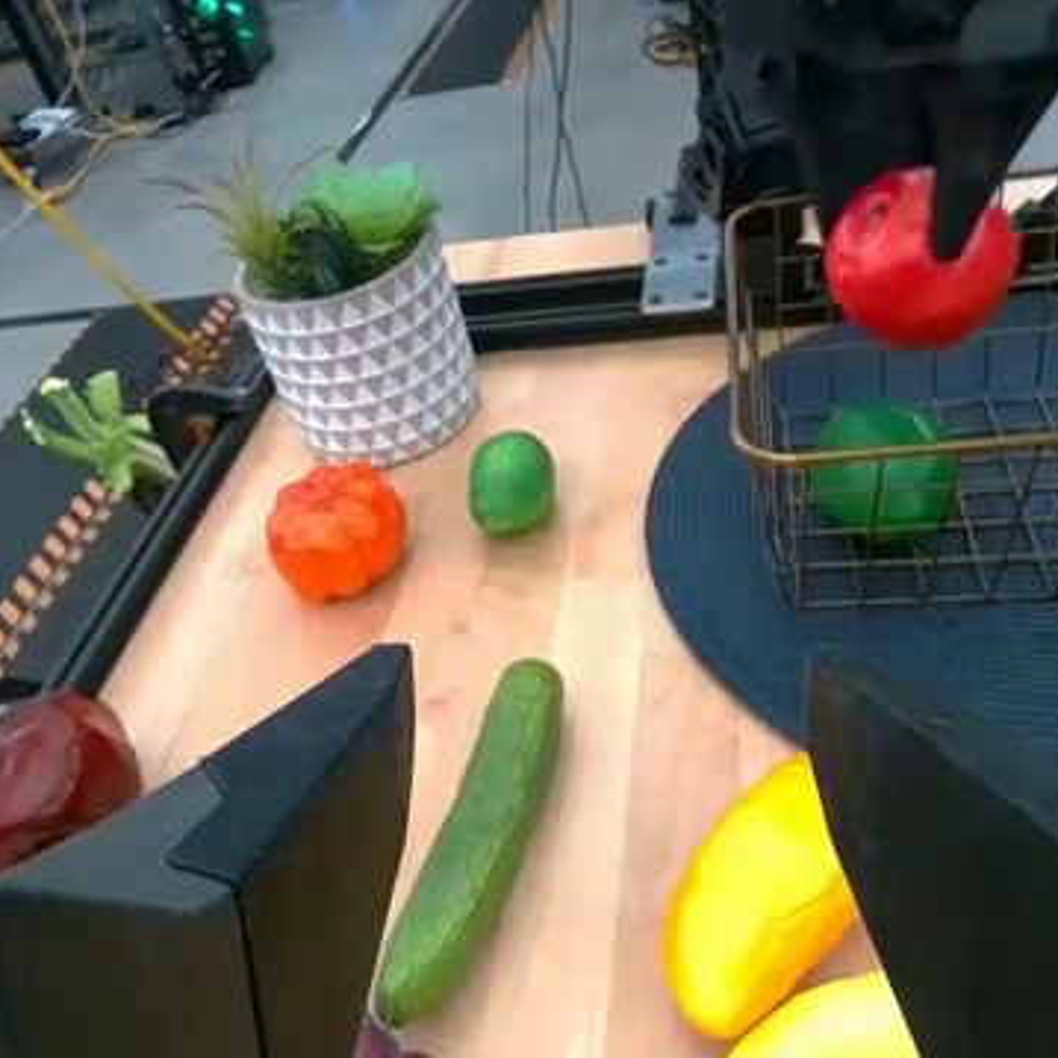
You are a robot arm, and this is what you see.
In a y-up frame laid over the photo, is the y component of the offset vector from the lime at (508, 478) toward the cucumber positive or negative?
Negative
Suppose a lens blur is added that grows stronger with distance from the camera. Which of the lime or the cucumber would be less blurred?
The cucumber
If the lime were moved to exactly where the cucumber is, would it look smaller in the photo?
No
